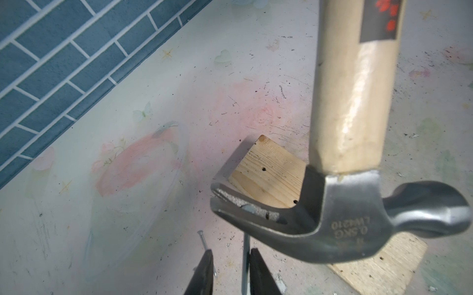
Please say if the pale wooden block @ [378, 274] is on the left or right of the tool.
Right.

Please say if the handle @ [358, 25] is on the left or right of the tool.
Right.

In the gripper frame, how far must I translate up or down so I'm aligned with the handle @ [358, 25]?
10 centimetres up.

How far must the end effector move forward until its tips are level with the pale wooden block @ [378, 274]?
Approximately 3 centimetres.

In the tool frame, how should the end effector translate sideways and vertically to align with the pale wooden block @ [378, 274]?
15 centimetres right, then 8 centimetres down.

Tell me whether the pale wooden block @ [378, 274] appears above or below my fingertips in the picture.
Below.

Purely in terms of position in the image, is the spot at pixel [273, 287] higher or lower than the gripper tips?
Lower.

